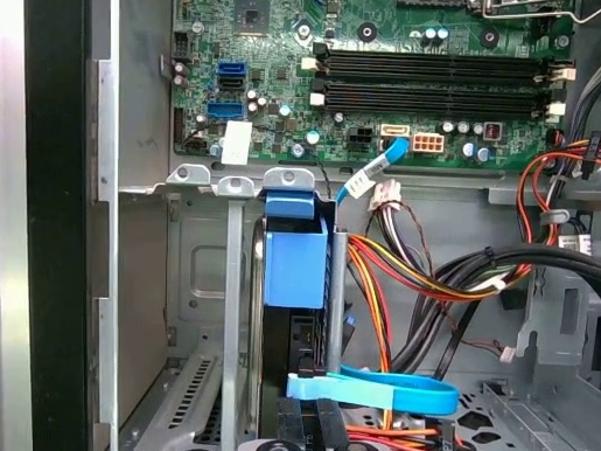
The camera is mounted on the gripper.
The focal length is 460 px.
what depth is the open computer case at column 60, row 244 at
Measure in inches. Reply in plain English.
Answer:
The z-distance from the camera to the open computer case at column 60, row 244 is 5.6 in.
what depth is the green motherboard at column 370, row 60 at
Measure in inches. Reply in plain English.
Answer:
The z-distance from the camera to the green motherboard at column 370, row 60 is 11.3 in.
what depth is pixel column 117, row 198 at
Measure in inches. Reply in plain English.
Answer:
The z-distance from the camera to pixel column 117, row 198 is 5.8 in.
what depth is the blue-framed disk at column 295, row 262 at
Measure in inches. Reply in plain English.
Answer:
The z-distance from the camera to the blue-framed disk at column 295, row 262 is 6.3 in.
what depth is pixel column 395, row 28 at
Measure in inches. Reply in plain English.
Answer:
The z-distance from the camera to pixel column 395, row 28 is 11.5 in.
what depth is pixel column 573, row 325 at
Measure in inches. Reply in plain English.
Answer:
The z-distance from the camera to pixel column 573, row 325 is 10.4 in.
